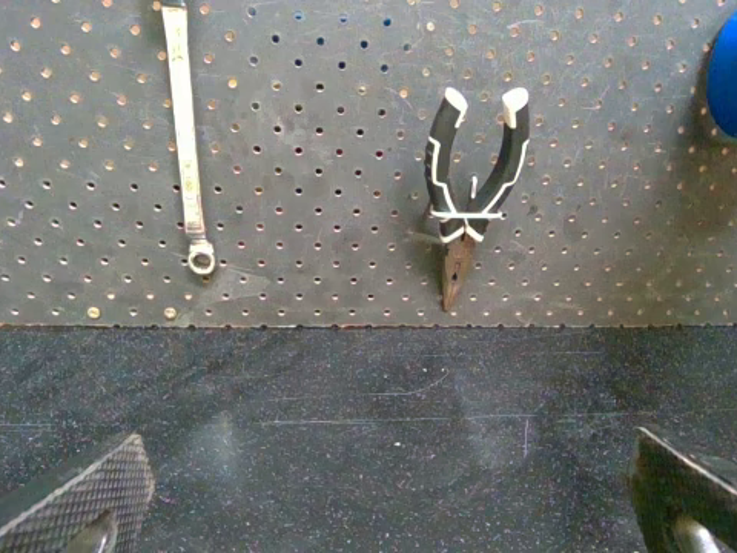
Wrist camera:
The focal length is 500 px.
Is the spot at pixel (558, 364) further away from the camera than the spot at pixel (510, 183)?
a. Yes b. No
a
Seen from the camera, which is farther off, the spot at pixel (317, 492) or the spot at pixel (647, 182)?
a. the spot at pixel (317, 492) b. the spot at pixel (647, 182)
b
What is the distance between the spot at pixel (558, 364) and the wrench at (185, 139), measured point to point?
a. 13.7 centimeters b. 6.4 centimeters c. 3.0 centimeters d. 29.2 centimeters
d
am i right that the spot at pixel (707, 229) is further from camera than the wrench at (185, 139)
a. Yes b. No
a
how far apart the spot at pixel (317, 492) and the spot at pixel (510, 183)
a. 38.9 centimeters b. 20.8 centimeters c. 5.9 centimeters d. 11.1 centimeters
b
